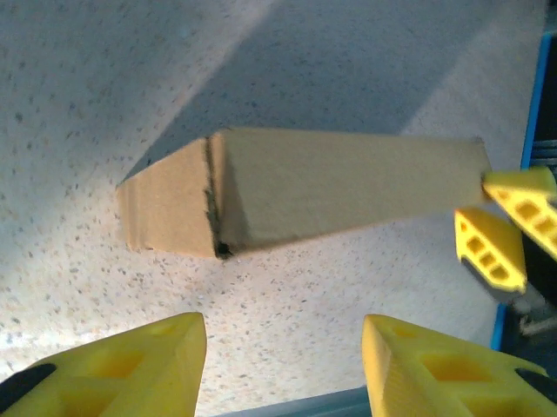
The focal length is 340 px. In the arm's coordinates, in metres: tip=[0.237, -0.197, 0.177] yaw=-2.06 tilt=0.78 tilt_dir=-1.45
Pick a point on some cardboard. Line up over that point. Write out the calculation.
Cardboard: at (240, 190)
Where the gripper would land: (127, 249)
Error right in the image ≈ -0.003 m
Error up in the image ≈ 0.039 m
Image right, in the arm's axes = (cos(yaw), sin(yaw)) = (cos(-2.06), sin(-2.06)) = (-0.470, -0.883)
Image up, in the arm's axes = (-sin(yaw), cos(yaw)) = (0.883, -0.470)
Move = error right · image right + error up · image up = -0.003 · (-0.470, -0.883) + 0.039 · (0.883, -0.470) = (0.036, -0.016) m
Target = tip + move = (0.237, -0.197) + (0.036, -0.016) = (0.273, -0.213) m
Distance to move = √(0.036² + (-0.016)²) = 0.039 m
Lined up before the move (within 0.02 m)? 0.039 ≥ 0.02, so no
